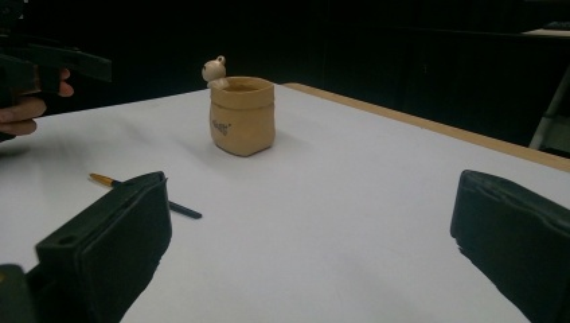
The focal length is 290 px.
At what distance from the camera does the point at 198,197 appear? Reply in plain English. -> I'd say 27.3 cm.
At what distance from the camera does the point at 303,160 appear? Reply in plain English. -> I'd say 33.8 cm.
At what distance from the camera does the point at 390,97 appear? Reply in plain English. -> I'd say 146.0 cm.
